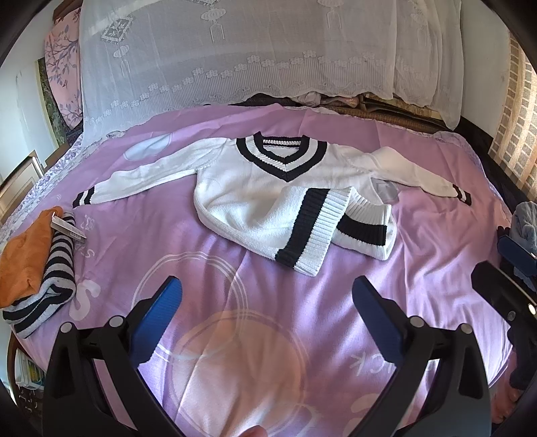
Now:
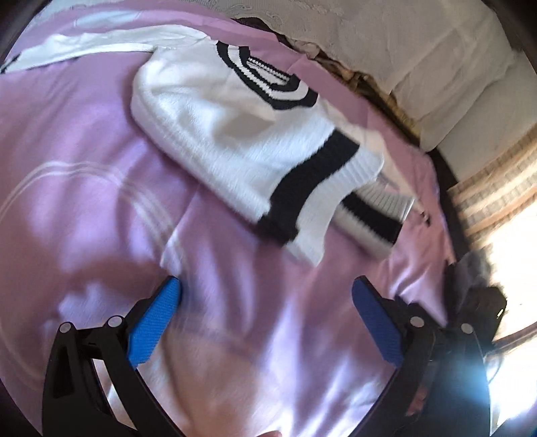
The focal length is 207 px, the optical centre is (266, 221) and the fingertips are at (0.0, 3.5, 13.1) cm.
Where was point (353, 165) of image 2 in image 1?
[327, 206]
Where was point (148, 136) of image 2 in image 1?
[214, 232]
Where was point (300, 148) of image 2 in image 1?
[289, 213]
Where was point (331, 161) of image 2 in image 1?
[312, 212]
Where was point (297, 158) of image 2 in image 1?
[291, 218]
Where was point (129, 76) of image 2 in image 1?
[190, 199]
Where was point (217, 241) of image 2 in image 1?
[259, 274]
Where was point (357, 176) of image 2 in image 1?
[335, 212]
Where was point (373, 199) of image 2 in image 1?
[363, 218]
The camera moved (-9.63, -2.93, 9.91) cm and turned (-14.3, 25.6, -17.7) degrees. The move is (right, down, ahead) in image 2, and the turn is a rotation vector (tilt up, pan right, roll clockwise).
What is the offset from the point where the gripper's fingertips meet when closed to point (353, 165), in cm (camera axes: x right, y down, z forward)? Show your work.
Same point in image 1: (327, 206)
Lens distortion: small
Without the rotation = (327, 206) rotated by (14.3, -25.6, 17.7) degrees = (244, 159)
Disparity in x = 244 - 353 = -109 px
Pixels from centre = 244 - 266 = -22 px
Depth = (focal length × move right - pixels from centre × move ahead) / disparity = (207 × (-9.63) - (-22) × 9.91) / (-109) = (-1993.41 - (-218.02)) / (-109) = -1775.39 / (-109) = 16.3 cm
Right of the camera ≈ 7.5 cm
Down from the camera ≈ -4.8 cm
From the fingertips = (right, down, depth) - fingertips = (7.5, -4.8, 16.3) - (0.0, 3.5, 13.1) = (7.5, -8.3, 3.2) cm
Between the fingers? no
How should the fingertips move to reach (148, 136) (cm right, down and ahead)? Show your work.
Same point in image 1: (214, 232)
Lens distortion: too large to triangulate
Estimated depth ≈ 12.3 cm
Right of the camera ≈ -8.6 cm
Down from the camera ≈ -6.1 cm
From the fingertips = (right, down, depth) - fingertips = (-8.6, -6.1, 12.3) - (0.0, 3.5, 13.1) = (-8.6, -9.6, -0.8) cm
Between the fingers? no
